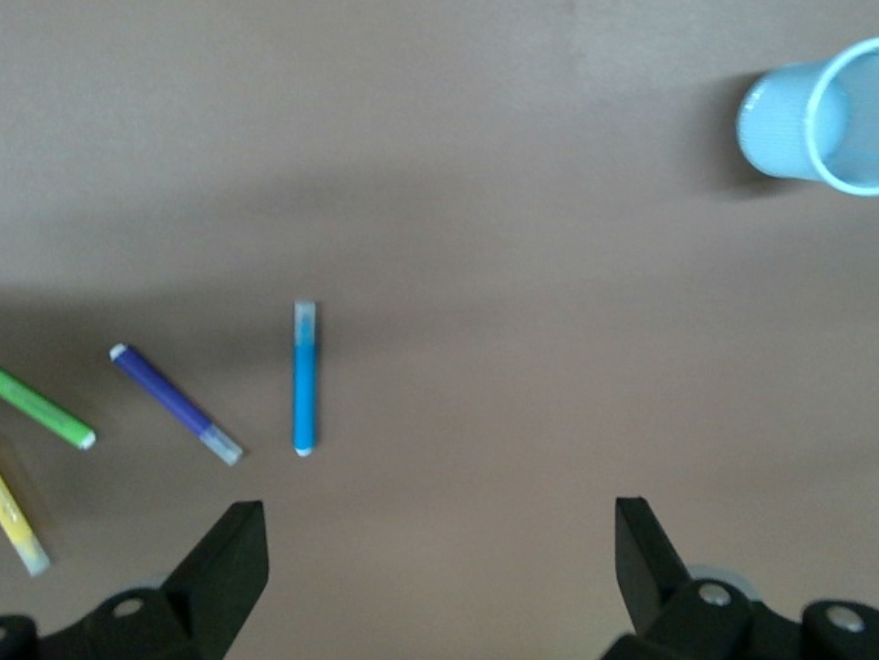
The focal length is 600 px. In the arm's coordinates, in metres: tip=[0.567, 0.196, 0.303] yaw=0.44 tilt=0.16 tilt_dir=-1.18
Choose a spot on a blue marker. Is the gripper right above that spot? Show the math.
Blue marker: at (304, 378)
Where the gripper would land: (465, 260)
Gap right in the image ≈ -0.131 m
Gap up in the image ≈ -0.093 m
Image right, in the arm's axes = (cos(yaw), sin(yaw)) = (cos(0.44), sin(0.44)) = (0.905, 0.426)
Image up, in the arm's axes = (-sin(yaw), cos(yaw)) = (-0.426, 0.905)
Move = gap right × image right + gap up × image up = -0.131 × (0.905, 0.426) + (-0.093) × (-0.426, 0.905) = (-0.079, -0.140) m
Goal = tip + move = (0.567, 0.196) + (-0.079, -0.140) = (0.488, 0.056) m
Distance to move = √((-0.079)² + (-0.140)²) = 0.161 m
Lined up (within 0.02 m)? 0.161 ≥ 0.02, so no
